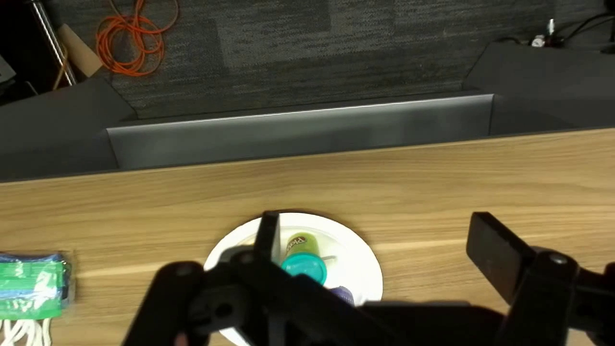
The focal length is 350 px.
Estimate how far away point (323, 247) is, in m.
0.425
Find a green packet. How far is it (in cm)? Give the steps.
Location: (31, 288)
Edges: (34, 254), (36, 320)
Size in pixels = √((36 − 34)² + (320 − 254)²) = 66 px
Physical size ≈ 7.6 cm
Distance from the camera = focal length × physical size ÷ size in pixels = 350 × 7.6 ÷ 66 = 40.3 cm
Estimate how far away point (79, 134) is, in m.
1.068
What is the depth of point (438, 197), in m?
0.402
